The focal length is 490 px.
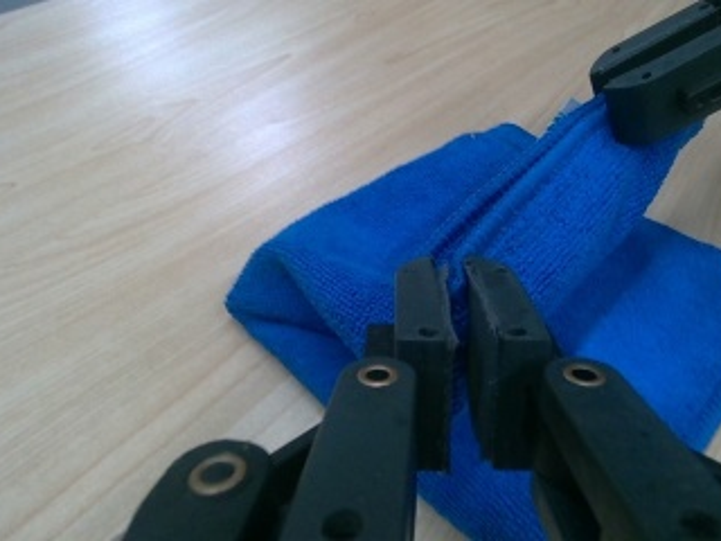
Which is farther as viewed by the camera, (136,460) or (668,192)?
(668,192)

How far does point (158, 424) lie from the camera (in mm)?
166

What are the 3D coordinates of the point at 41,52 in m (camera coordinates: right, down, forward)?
(-0.202, -0.139, 0.326)

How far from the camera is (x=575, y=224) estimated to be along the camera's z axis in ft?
0.44

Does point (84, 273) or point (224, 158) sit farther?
point (224, 158)

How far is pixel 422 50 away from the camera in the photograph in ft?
1.05

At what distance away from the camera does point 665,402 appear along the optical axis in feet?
0.51

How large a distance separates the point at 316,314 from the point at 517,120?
0.17 meters

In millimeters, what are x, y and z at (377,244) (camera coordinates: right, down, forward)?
(7, -10, 191)

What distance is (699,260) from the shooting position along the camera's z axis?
18.9 centimetres

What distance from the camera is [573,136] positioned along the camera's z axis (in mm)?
148

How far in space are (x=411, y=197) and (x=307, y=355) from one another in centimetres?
8.3

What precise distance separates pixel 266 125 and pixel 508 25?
198 mm

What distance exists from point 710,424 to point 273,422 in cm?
14.3

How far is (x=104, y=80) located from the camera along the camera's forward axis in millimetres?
304

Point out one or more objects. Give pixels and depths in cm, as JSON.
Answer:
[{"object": "blue cloth", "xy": [607, 294], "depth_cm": 18.4}]

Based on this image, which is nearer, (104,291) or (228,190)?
(104,291)

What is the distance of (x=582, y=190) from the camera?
140mm
